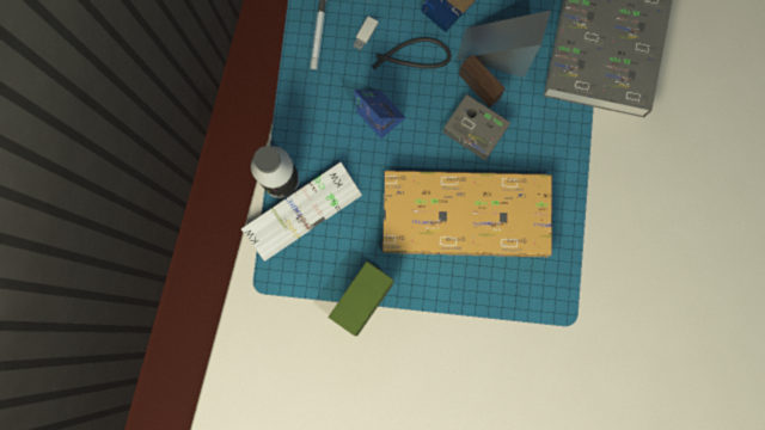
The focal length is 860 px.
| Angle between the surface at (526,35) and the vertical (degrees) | 36 |
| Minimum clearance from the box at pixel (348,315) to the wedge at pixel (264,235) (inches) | 3.3 |
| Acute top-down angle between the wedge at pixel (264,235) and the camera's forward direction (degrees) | 59 |
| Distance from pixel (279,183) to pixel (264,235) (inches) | 4.0 |
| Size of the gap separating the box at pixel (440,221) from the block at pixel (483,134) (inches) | 0.9 |
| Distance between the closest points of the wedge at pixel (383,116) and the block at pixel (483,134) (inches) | 2.1 |
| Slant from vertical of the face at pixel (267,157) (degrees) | 90 |
